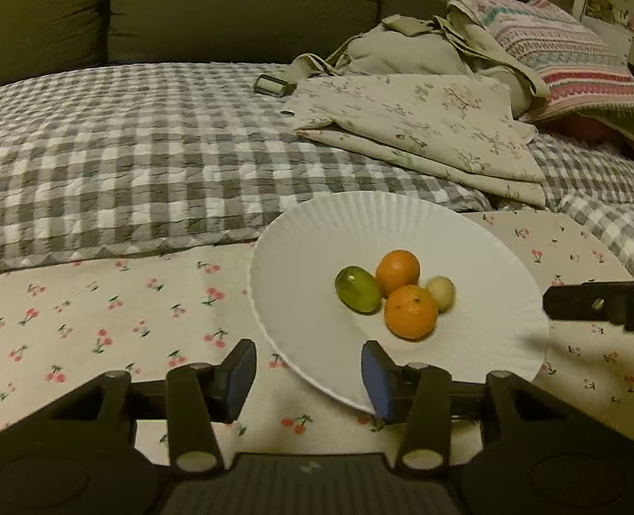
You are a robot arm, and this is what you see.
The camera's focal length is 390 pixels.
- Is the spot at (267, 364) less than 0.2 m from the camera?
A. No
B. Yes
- A.
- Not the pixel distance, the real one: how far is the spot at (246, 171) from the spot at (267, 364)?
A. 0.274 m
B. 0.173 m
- B.
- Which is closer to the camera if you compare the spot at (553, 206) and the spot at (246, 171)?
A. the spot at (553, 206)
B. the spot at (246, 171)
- B.
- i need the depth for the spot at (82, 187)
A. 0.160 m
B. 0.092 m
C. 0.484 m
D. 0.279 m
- D.
